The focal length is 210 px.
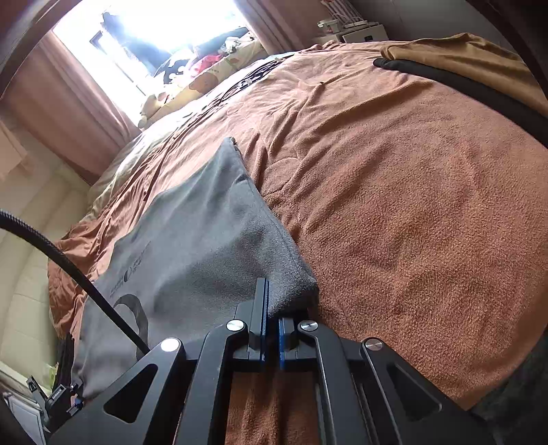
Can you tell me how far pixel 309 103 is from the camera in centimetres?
31.5

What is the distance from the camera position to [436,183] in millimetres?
143

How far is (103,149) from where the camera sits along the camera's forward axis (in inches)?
47.48

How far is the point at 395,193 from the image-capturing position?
16.3 cm

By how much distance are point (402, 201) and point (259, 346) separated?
15.7cm

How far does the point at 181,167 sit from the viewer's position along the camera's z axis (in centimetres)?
51.4

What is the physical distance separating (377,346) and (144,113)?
1809mm

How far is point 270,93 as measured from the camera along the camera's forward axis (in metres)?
0.458

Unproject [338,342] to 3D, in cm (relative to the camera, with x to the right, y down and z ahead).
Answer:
(2.3, 3.9, 6.6)

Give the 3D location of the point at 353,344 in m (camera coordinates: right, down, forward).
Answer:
(0.031, 0.043, 0.070)

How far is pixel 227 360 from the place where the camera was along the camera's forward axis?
0.201 feet

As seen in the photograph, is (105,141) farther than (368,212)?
Yes

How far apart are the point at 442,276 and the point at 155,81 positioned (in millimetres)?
2230

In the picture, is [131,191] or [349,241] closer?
[349,241]

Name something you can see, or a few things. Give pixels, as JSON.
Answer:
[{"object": "mustard garment", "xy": [462, 58]}, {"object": "bright window", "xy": [164, 24]}, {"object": "black cable", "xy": [69, 267]}]

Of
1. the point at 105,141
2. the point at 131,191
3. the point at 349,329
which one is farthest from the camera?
the point at 105,141

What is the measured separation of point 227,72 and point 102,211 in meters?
1.378

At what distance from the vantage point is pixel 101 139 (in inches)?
45.68
